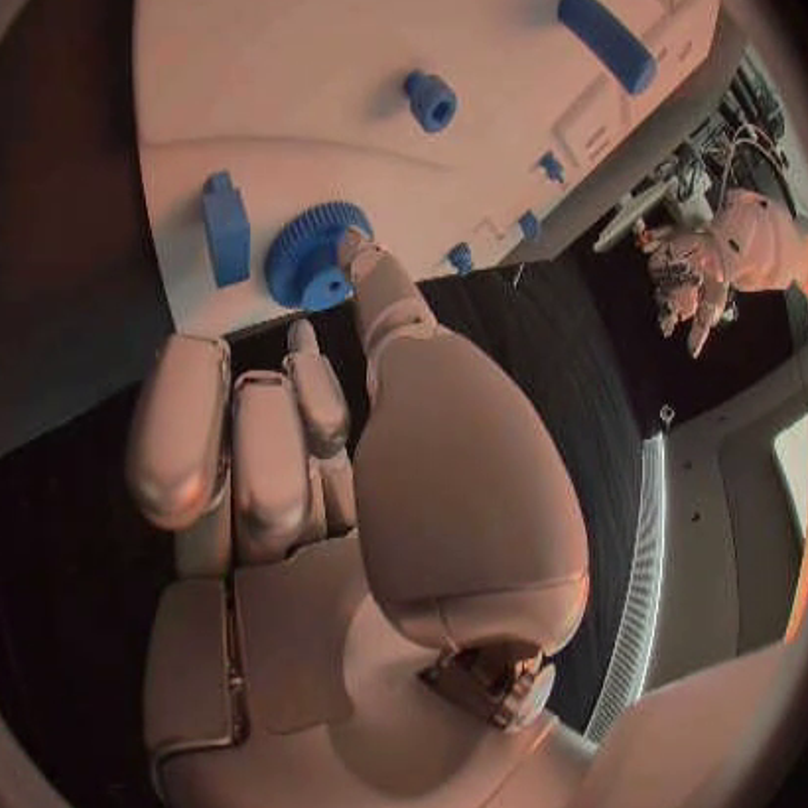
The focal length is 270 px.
The maximum extent of the small blue block at 227,229 is roughly 1.3 in.
Of the round blue gear at 314,253 and the small blue block at 227,229, nearest the camera position is the small blue block.
From the lens, the short blue peg at 432,99 is about 2.4 in away.
